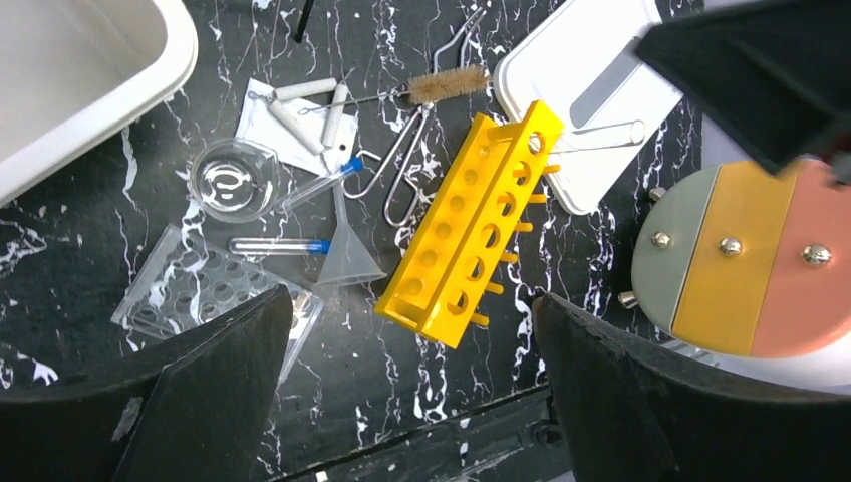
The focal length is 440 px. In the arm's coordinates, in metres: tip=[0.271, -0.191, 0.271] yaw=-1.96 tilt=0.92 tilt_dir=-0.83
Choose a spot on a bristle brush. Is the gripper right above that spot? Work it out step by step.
Bristle brush: pixel (447, 85)
Where the gripper would land: (267, 247)
Offset right in the image ≈ 0.164 m
Offset up in the image ≈ 0.153 m
Image right, in the arm's axes = (cos(yaw), sin(yaw)) = (cos(-1.96), sin(-1.96)) = (-0.379, -0.925)
Image up, in the arm's axes = (-sin(yaw), cos(yaw)) = (0.925, -0.379)
Move = offset right × image right + offset up × image up = 0.164 × (-0.379, -0.925) + 0.153 × (0.925, -0.379) = (0.079, -0.210) m
New position = tip + move = (0.271, -0.191) + (0.079, -0.210) = (0.350, -0.401) m
Distance to move = √(0.079² + (-0.210)²) = 0.224 m
Lined up (within 0.02 m)? 0.224 ≥ 0.02, so no
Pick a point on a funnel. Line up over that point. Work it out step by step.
Funnel: pixel (346, 256)
Where the gripper would land: (267, 247)
Offset right in the image ≈ 0.059 m
Offset up in the image ≈ -0.008 m
Image right, in the arm's axes = (cos(yaw), sin(yaw)) = (cos(-1.96), sin(-1.96)) = (-0.379, -0.925)
Image up, in the arm's axes = (-sin(yaw), cos(yaw)) = (0.925, -0.379)
Move = offset right × image right + offset up × image up = 0.059 × (-0.379, -0.925) + (-0.008) × (0.925, -0.379) = (-0.030, -0.052) m
New position = tip + move = (0.271, -0.191) + (-0.030, -0.052) = (0.241, -0.243) m
Distance to move = √((-0.030)² + (-0.052)²) = 0.060 m
Already lined up (within 0.02 m)? 0.060 ≥ 0.02, so no
